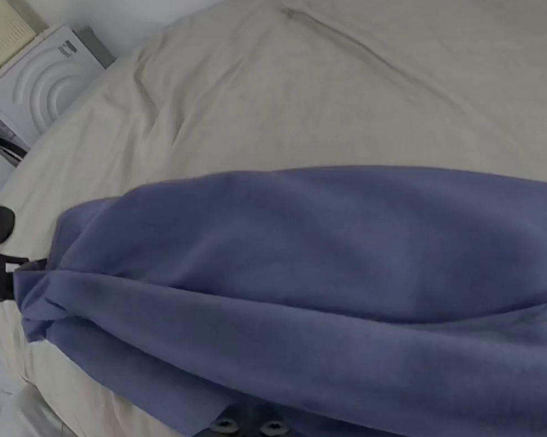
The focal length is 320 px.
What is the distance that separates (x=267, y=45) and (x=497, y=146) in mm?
311

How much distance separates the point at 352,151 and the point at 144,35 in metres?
1.46

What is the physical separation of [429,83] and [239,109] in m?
0.17

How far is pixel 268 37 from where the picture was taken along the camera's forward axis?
0.40 meters

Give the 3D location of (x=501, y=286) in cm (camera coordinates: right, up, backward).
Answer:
(10.6, -2.7, -12.1)

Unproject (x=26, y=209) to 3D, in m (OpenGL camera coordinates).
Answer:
(-0.445, 0.034, -0.461)

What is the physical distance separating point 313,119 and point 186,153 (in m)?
0.12

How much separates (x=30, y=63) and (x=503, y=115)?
149.8 centimetres

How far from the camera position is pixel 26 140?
975mm

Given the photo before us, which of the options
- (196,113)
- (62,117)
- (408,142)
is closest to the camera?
(408,142)

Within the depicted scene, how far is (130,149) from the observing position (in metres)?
0.35

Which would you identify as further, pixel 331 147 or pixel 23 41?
pixel 23 41

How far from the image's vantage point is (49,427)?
22.1 centimetres

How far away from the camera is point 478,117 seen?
0.18 meters

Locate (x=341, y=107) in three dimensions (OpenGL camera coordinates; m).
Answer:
(0.052, 0.087, -0.235)

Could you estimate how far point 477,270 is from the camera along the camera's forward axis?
12.8 centimetres

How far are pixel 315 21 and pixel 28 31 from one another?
160.9 centimetres

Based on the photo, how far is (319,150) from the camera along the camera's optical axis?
214mm

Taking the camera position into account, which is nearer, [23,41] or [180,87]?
[180,87]

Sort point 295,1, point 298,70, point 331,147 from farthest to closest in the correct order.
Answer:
point 295,1 > point 298,70 > point 331,147

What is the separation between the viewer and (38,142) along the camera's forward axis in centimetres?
87.5

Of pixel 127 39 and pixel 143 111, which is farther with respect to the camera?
pixel 127 39

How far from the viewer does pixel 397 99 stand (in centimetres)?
21.6
